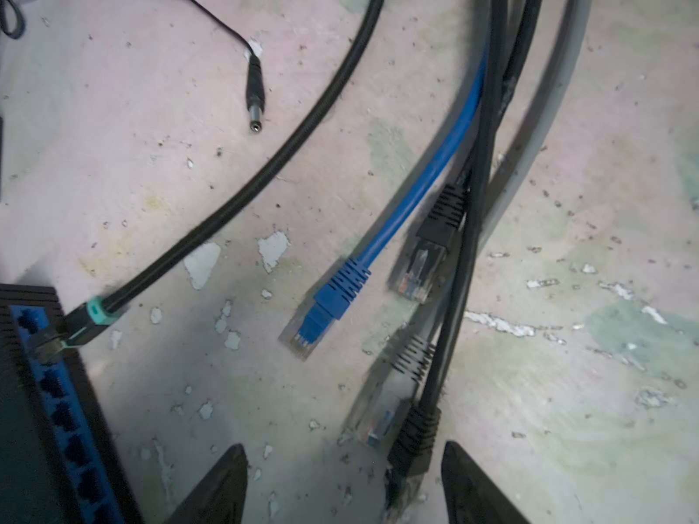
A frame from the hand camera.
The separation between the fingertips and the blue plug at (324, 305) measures 4.8 centimetres.
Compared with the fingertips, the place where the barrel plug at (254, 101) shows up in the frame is higher.
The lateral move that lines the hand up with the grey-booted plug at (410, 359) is 2.7 centimetres right.
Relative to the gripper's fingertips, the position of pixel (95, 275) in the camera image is higher.
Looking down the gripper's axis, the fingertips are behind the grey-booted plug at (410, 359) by 2.5 centimetres.
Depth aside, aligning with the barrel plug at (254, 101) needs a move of 3.8 centimetres left and 9.8 centimetres up.
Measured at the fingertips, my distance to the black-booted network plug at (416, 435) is 2.8 centimetres.
